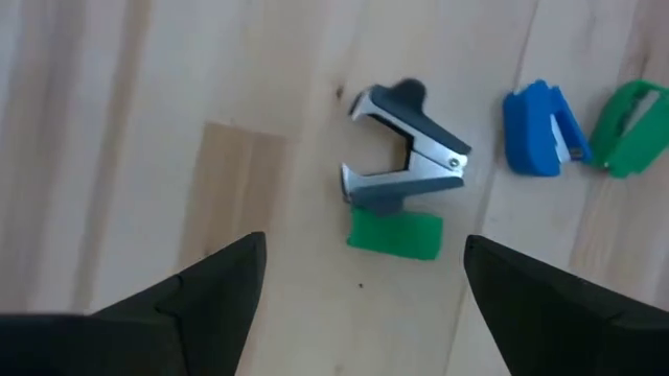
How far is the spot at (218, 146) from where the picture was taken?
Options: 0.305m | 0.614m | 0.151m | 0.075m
0.151m
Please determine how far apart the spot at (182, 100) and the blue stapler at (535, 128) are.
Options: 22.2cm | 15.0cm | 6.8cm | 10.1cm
15.0cm
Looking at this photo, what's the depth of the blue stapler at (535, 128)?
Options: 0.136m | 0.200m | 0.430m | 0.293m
0.136m
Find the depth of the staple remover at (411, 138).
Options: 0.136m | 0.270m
0.136m
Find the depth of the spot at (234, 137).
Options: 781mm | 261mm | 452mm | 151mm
151mm
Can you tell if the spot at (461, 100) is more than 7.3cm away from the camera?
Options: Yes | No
Yes
